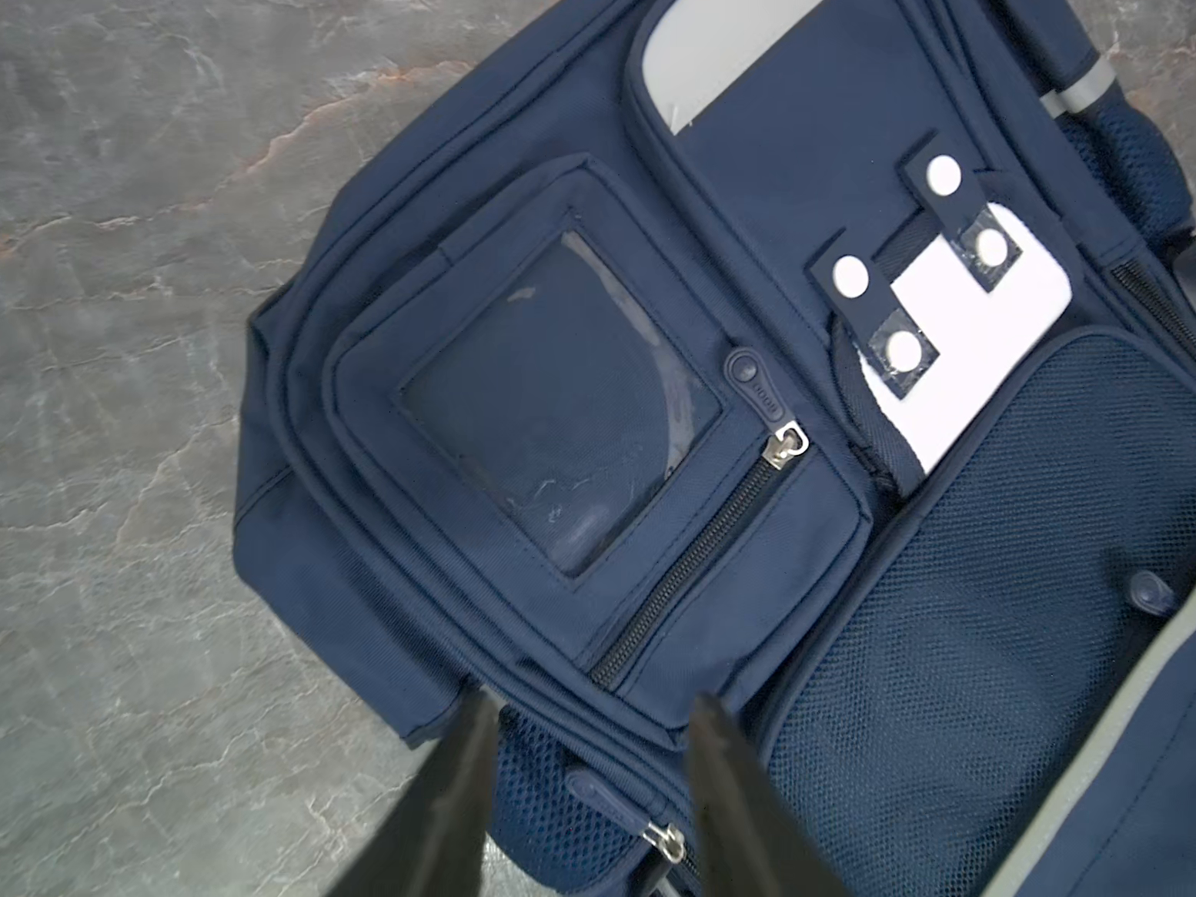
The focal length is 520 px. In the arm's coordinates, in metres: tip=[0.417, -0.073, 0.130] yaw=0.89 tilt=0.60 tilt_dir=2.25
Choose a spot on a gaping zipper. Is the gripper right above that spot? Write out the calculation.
Gaping zipper: at (749, 379)
Spot straight below the gripper: (547, 629)
Gap right in the image ≈ 0.068 m
Gap up in the image ≈ 0.075 m
Image right, in the arm's axes = (cos(yaw), sin(yaw)) = (cos(0.89), sin(0.89)) = (0.629, 0.777)
Image up, in the arm's axes = (-sin(yaw), cos(yaw)) = (-0.777, 0.629)
Move = gap right × image right + gap up × image up = 0.068 × (0.629, 0.777) + 0.075 × (-0.777, 0.629) = (-0.016, 0.100) m
Goal = tip + move = (0.417, -0.073) + (-0.016, 0.100) = (0.401, 0.027) m
Length of the move = √((-0.016)² + 0.100²) = 0.101 m
Lined up (within 0.02 m)? 0.101 ≥ 0.02, so no
